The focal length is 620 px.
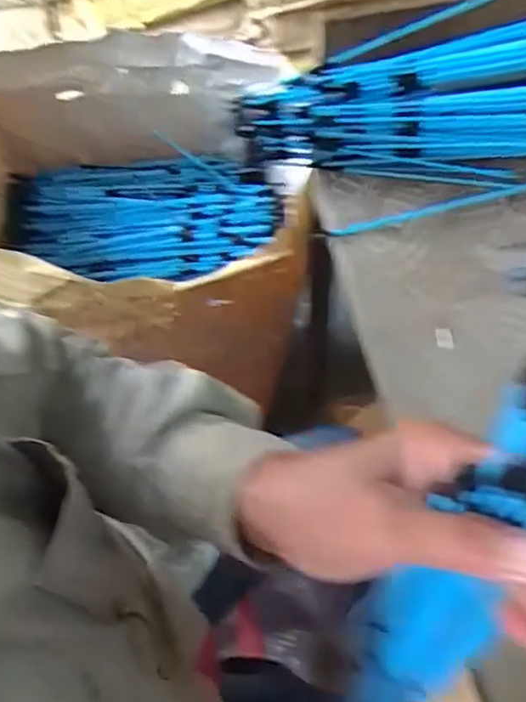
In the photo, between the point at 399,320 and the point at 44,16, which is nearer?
the point at 399,320

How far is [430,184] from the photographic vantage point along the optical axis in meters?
0.50

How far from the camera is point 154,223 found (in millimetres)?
732

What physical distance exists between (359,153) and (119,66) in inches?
15.08

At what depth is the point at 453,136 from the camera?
47.7 cm

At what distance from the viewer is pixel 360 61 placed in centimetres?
45.5

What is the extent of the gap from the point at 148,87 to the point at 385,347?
49.0 cm

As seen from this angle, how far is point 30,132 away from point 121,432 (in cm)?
59.9

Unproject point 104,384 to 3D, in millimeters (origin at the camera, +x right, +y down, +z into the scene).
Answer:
(-89, 19, 347)

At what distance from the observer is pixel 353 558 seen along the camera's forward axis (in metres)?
0.24

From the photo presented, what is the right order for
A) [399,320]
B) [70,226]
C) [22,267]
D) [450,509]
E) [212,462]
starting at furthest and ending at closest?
[70,226], [22,267], [399,320], [212,462], [450,509]

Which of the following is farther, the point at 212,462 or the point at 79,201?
the point at 79,201

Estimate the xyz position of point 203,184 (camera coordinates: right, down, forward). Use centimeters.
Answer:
(-7.6, -21.4, 78.8)

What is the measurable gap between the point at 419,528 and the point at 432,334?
0.25m

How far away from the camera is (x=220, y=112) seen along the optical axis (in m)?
0.75

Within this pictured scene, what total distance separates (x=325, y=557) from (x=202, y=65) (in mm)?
626

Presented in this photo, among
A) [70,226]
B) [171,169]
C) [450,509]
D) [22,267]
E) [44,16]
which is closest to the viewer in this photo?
[450,509]

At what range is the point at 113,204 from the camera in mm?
738

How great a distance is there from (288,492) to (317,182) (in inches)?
12.95

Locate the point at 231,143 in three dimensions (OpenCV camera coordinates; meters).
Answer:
(-0.040, -0.262, 0.773)

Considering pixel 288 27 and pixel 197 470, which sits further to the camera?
pixel 288 27

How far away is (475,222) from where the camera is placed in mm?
485

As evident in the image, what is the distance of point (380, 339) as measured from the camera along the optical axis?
45.2 cm
